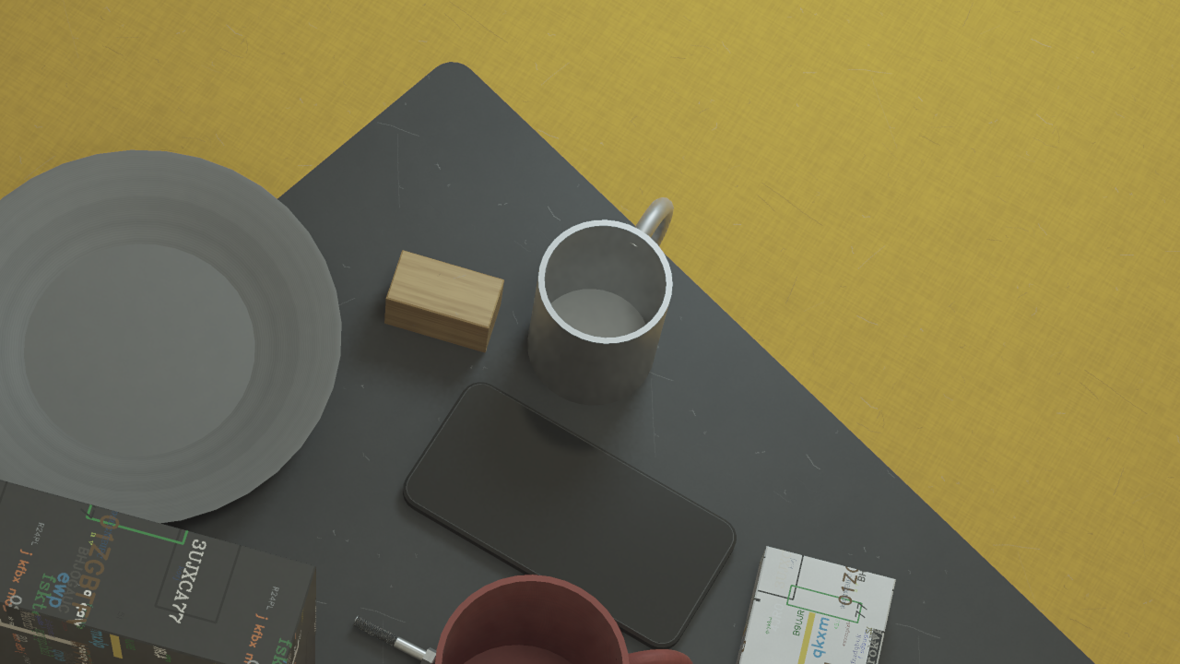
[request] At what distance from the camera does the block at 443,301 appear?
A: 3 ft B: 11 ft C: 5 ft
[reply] C
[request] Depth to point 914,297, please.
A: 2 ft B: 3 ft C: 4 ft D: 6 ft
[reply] D
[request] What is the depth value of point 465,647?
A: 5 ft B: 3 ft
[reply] A
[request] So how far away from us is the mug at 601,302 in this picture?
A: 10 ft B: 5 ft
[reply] B
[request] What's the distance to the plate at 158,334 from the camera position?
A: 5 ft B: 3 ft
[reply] A
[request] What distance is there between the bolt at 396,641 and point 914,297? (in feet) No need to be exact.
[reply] 1 ft
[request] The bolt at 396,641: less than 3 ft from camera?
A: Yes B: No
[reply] B
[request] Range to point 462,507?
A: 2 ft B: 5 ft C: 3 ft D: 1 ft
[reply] B
